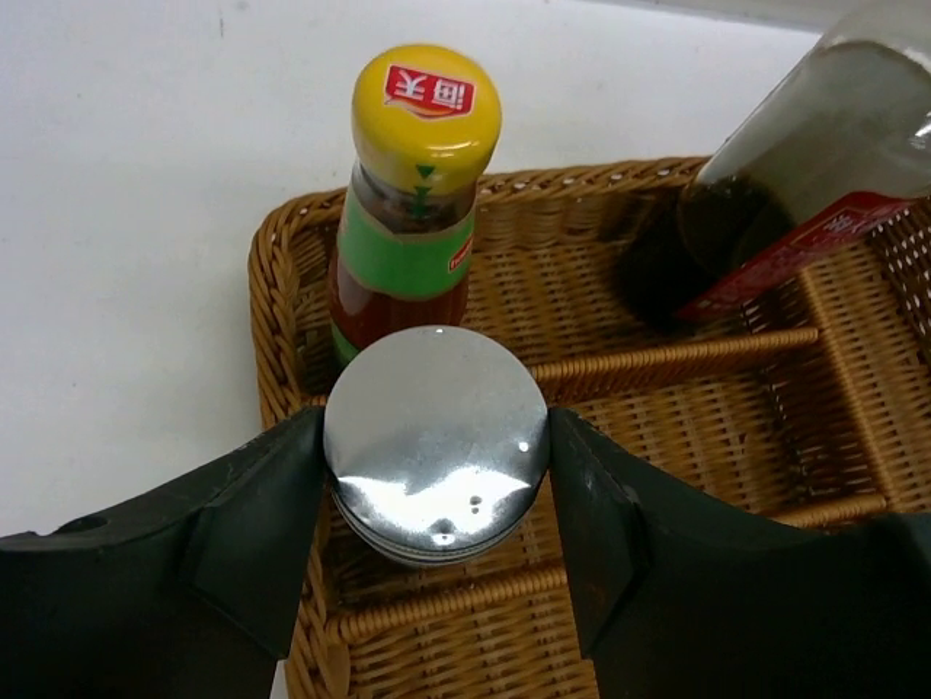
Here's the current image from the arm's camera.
### need width of the silver-lid jar
53 millimetres

### From the camera, how far is the brown wicker tray?
307 millimetres

### the depth at the small bottle at (425,105)?
121 millimetres

### How much distance lies between the brown wicker tray at (790,411) and the silver-lid jar at (438,437), point to point?
255 millimetres

### depth from camera for the silver-lid jar
133 millimetres

